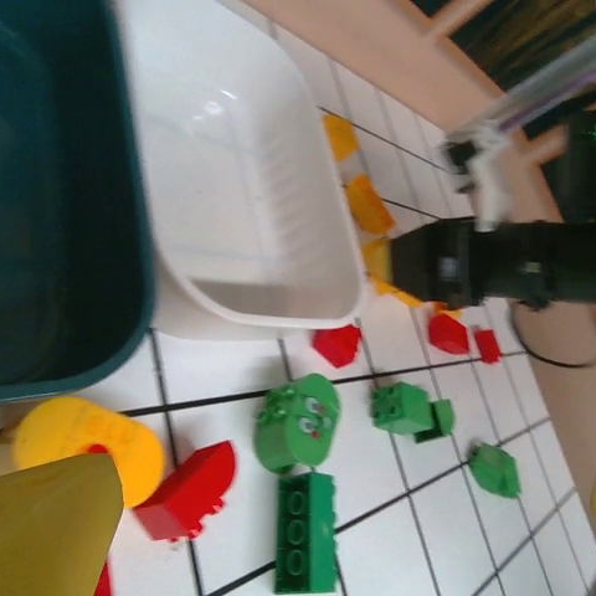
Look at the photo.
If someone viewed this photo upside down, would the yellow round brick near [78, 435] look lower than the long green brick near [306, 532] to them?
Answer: Yes
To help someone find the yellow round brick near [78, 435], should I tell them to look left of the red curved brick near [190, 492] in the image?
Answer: Yes
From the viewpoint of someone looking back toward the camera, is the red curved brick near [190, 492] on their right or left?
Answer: Right
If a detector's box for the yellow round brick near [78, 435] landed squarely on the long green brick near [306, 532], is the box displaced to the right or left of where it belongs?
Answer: Right
